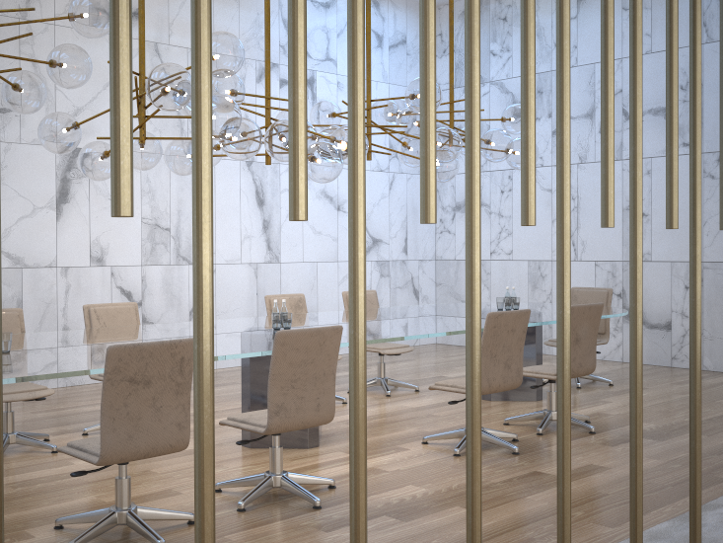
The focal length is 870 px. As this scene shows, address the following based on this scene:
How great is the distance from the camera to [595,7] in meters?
11.2

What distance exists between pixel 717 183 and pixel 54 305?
7.44 m

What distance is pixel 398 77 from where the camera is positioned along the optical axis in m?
12.5

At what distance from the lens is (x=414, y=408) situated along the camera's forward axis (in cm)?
787

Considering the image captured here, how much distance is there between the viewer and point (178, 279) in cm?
994

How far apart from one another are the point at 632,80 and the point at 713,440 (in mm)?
5635

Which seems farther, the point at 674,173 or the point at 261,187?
the point at 261,187

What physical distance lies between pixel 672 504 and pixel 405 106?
14.7ft

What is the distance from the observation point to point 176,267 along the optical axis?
9916 mm

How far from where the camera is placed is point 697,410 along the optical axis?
181 cm

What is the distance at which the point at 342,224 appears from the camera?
11.8 meters

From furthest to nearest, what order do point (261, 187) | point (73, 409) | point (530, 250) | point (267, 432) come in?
1. point (530, 250)
2. point (261, 187)
3. point (73, 409)
4. point (267, 432)

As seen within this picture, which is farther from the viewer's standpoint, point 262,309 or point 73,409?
point 262,309

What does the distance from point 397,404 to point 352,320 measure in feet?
23.1

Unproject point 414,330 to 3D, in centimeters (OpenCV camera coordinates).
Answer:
(38, 42, 638)

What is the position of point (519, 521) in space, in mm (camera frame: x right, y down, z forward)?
(821, 1305, 4637)

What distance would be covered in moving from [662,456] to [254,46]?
6.95 m

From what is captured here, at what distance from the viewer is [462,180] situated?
12.7m

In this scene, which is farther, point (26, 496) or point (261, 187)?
point (261, 187)

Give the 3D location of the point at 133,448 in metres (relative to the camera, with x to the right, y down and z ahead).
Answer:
(-1.08, 0.84, 4.12)

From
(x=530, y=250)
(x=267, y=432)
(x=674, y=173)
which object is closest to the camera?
(x=674, y=173)

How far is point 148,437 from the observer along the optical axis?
4173mm

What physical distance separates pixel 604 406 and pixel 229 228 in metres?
4.80
